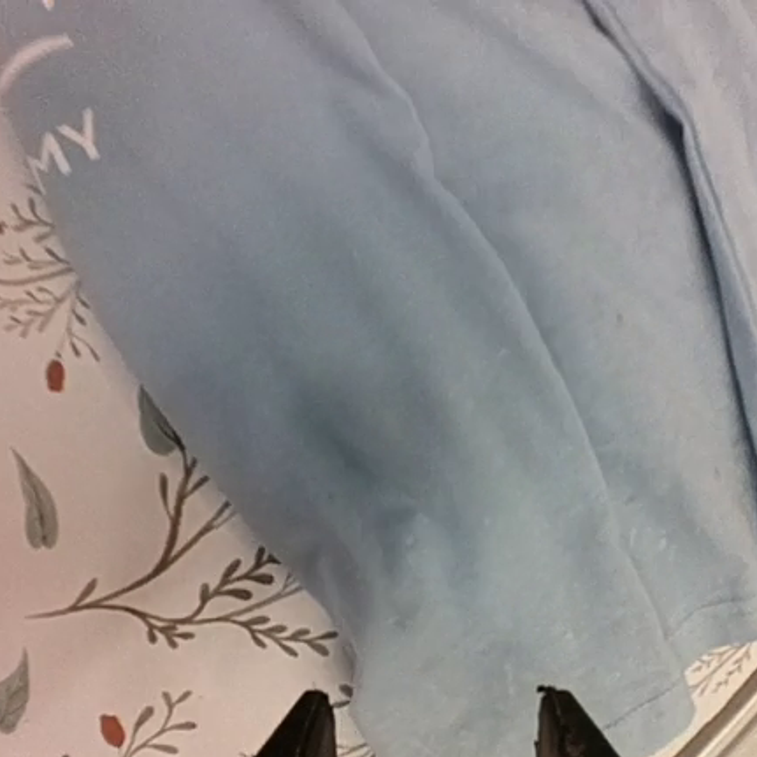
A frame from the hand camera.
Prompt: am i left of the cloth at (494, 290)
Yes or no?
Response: yes

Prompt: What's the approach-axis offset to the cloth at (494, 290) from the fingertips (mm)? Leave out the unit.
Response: 100

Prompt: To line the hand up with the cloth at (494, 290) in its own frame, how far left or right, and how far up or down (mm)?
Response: 16 right and 48 up

